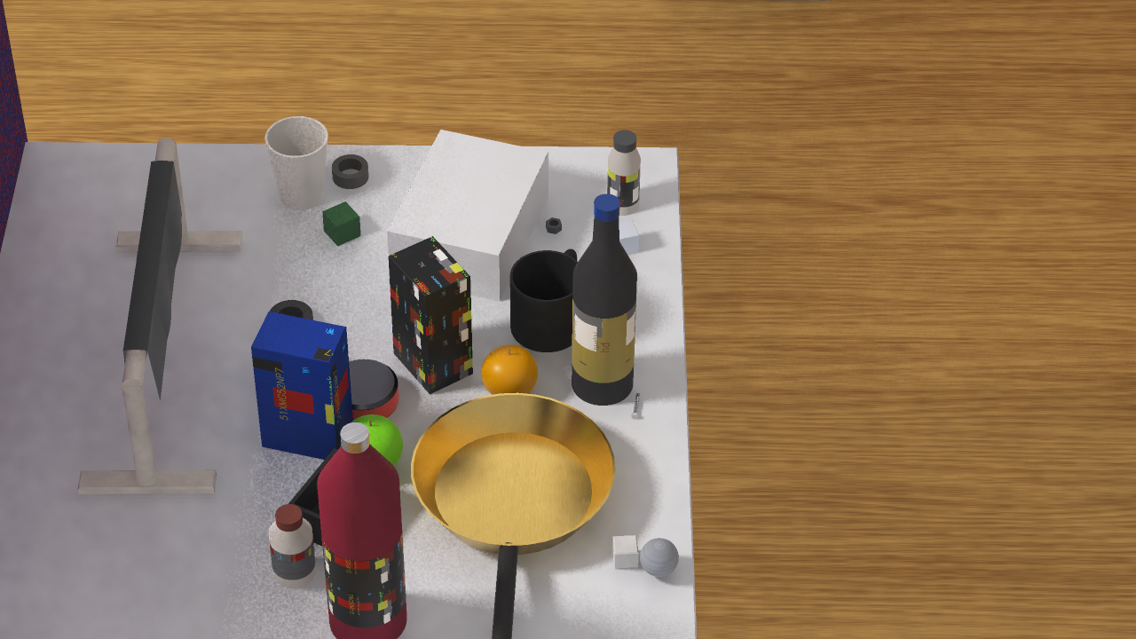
please estimate depth for the box at pixel <475, 206>
I need it in meters. Number only.
Answer: 3.36
Quick one: depth of point <427, 314>? I need it in meters. Number only.
Answer: 3.14
Find the distance between the pan at pixel <512, 479> and the camera. I need it in meters. Number only.
Answer: 3.13
Distance of point <240, 140> from the lens? I need it in meters. Number only.
Answer: 5.00
Kindly provide the distance between the pan at pixel <512, 479> and the bottle at pixel <292, 548>. I need it in meters. Number only.
Answer: 0.30
Which sits closer to the camera, point <294, 242> or the bottle at pixel <292, 548>, in this frame?
Answer: bottle at pixel <292, 548>
In three-dimensional space, how far apart are point <240, 140> and the box at pixel <475, 206>? I need it in meters. Number only.
Answer: 1.73
